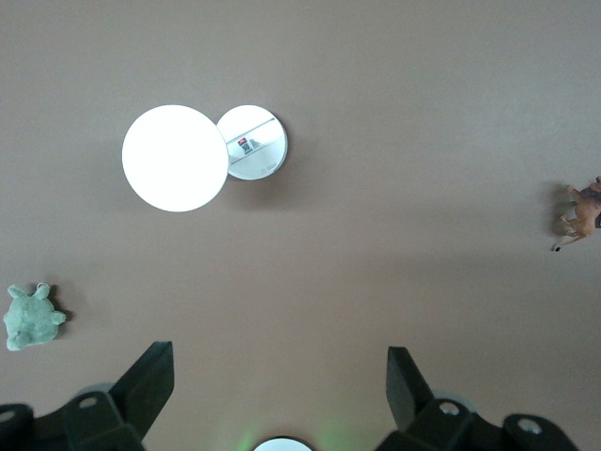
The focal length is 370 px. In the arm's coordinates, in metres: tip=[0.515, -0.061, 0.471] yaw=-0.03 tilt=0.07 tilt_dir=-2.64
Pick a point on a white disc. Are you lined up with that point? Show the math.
White disc: at (174, 155)
Spot straight below the gripper: (313, 232)
Error right in the image ≈ -0.146 m
Error up in the image ≈ 0.117 m
Image right, in the arm's axes = (cos(yaw), sin(yaw)) = (cos(-0.03), sin(-0.03)) = (1.000, -0.030)
Image up, in the arm's axes = (-sin(yaw), cos(yaw)) = (0.030, 1.000)
Move = error right × image right + error up × image up = -0.146 × (1.000, -0.030) + 0.117 × (0.030, 1.000) = (-0.142, 0.121) m
Target = tip + move = (0.515, -0.061) + (-0.142, 0.121) = (0.373, 0.060) m
Distance to move = √((-0.142)² + 0.121²) = 0.187 m
Lined up (within 0.02 m)? 0.187 ≥ 0.02, so no
